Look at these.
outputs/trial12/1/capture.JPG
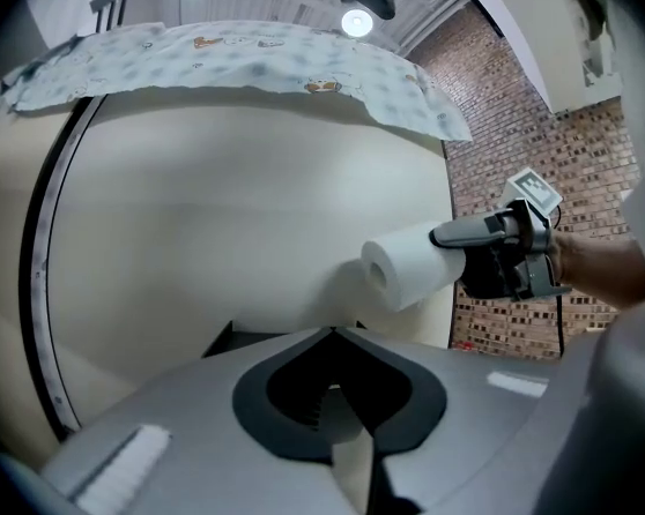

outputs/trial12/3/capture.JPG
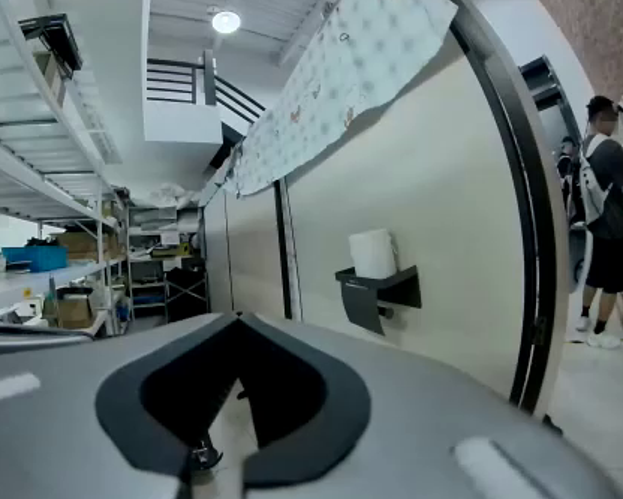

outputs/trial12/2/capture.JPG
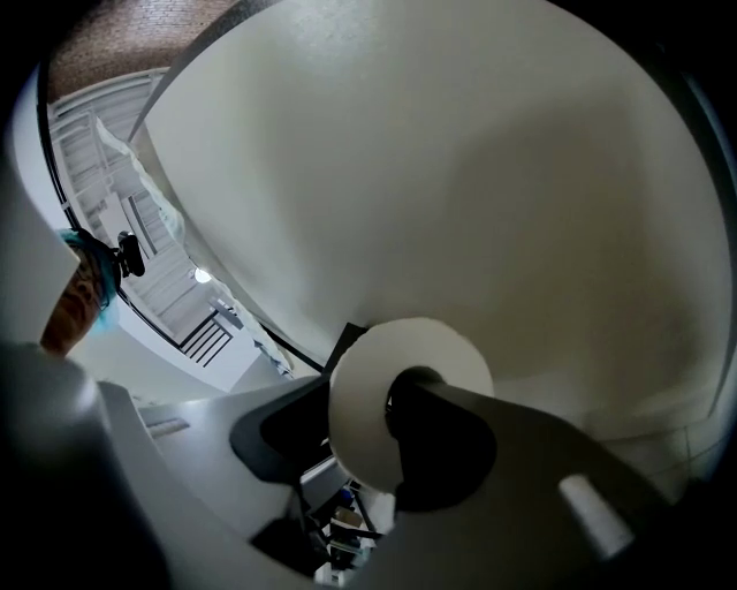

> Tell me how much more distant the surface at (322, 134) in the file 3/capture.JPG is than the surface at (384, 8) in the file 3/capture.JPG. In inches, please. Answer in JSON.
{"value_in": 12.8}
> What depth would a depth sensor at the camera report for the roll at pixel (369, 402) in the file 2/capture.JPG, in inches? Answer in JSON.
{"value_in": 3.2}
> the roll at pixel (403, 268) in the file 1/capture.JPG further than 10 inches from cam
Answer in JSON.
{"value": false}
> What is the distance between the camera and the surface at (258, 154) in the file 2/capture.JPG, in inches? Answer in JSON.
{"value_in": 2.7}
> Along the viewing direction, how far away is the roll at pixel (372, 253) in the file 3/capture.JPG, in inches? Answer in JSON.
{"value_in": 20.7}
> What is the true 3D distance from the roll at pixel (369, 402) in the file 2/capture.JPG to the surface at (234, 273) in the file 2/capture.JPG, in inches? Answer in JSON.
{"value_in": 15.7}
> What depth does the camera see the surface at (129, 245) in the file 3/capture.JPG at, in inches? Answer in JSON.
{"value_in": 103.2}
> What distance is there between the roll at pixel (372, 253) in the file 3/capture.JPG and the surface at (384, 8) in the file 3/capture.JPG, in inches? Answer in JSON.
{"value_in": 22.2}
